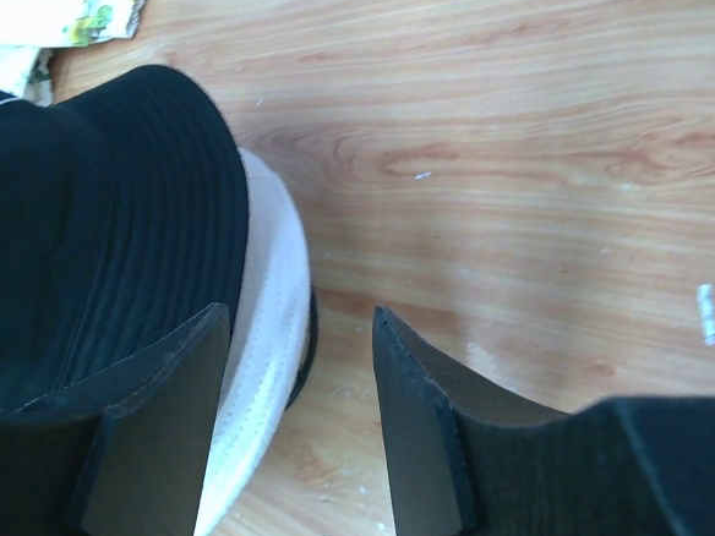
On which side, left or right, of the fingers is the black brim @ (174, 235)?
=> left
The black brim @ (174, 235): how far in front of the fingers, along the direction the hand points? A rough figure will do.
=> 5 cm
